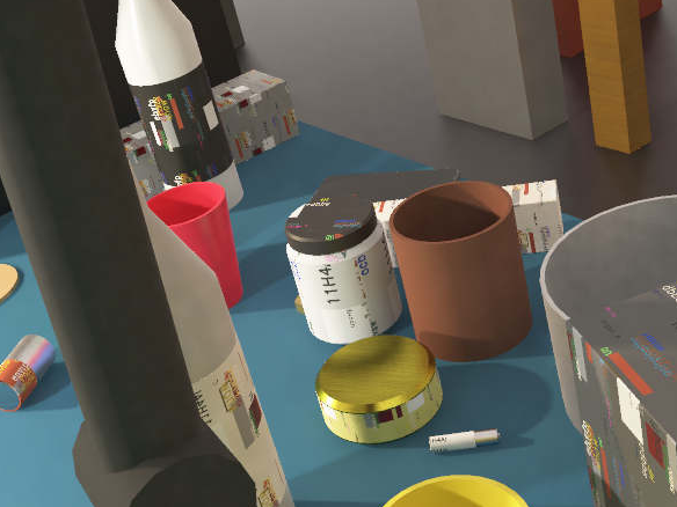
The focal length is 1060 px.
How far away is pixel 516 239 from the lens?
2.466ft

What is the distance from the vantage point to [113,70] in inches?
48.37

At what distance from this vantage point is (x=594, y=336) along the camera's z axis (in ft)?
1.617

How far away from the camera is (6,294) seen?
3.356 feet

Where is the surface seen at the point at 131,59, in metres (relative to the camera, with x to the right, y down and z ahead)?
(-0.195, -0.183, 0.992)

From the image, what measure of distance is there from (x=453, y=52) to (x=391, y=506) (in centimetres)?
220.1

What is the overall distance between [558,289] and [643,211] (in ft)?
0.274

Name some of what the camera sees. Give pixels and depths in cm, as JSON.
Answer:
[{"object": "battery", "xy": [464, 440], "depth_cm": 68.6}, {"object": "jar", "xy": [342, 269], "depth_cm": 78.1}]

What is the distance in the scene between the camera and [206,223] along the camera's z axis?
85.9cm

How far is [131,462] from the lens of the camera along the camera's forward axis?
1.305ft

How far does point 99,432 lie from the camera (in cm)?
39.6

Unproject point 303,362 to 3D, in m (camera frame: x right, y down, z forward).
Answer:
(-0.027, 0.084, 0.816)

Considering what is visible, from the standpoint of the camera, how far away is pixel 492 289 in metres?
0.742

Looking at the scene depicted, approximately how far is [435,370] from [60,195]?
1.368 feet

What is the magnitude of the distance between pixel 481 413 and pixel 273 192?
0.439 metres
